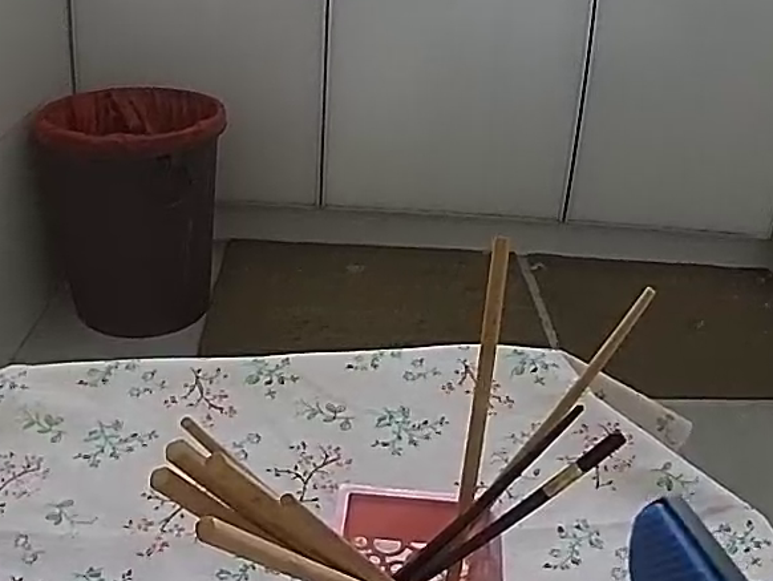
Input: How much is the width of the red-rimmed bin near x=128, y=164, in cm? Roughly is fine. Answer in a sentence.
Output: The physical width of the red-rimmed bin near x=128, y=164 comes out to 24 centimeters.
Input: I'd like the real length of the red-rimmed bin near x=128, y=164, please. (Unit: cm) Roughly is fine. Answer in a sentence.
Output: Physically, the red-rimmed bin near x=128, y=164 is about 37 centimeters in length.
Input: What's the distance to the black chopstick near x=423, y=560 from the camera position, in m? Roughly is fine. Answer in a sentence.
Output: The black chopstick near x=423, y=560 lies at roughly 0.37 meters from the camera.
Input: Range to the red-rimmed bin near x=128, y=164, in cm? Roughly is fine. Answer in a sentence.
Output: Measured from the camera, the red-rimmed bin near x=128, y=164 is 100 centimeters away.
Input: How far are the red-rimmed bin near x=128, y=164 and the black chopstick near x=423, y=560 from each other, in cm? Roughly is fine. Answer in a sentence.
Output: Measured point to point, the red-rimmed bin near x=128, y=164 and the black chopstick near x=423, y=560 are 74 centimeters apart.
